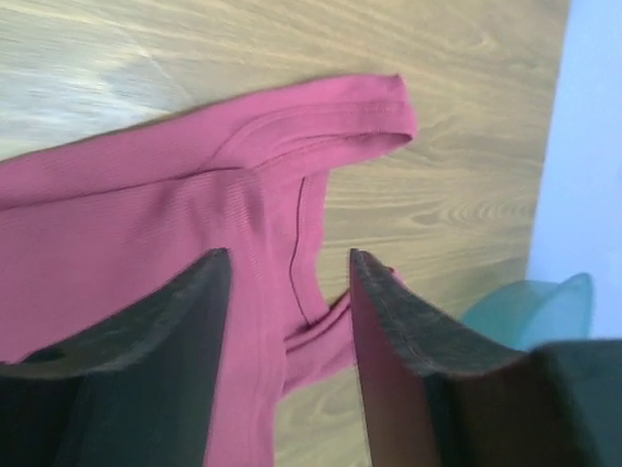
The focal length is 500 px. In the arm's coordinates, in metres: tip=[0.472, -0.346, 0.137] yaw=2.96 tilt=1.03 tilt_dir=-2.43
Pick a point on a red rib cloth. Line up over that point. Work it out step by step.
Red rib cloth: at (22, 251)
Spot straight below the gripper: (114, 213)
Gap right in the image ≈ -0.040 m
Gap up in the image ≈ -0.011 m
Image right, in the arm's axes = (cos(yaw), sin(yaw)) = (cos(2.96), sin(2.96)) = (-0.984, 0.181)
Image up, in the arm's axes = (-sin(yaw), cos(yaw)) = (-0.181, -0.984)
Move = gap right * image right + gap up * image up = -0.040 * (-0.984, 0.181) + (-0.011) * (-0.181, -0.984) = (0.041, 0.004) m
Target = tip + move = (0.472, -0.346) + (0.041, 0.004) = (0.513, -0.342) m
Length of the move = sqrt(0.041^2 + 0.004^2) = 0.041 m
Lined up already (within 0.02 m)? 0.041 >= 0.02, so no
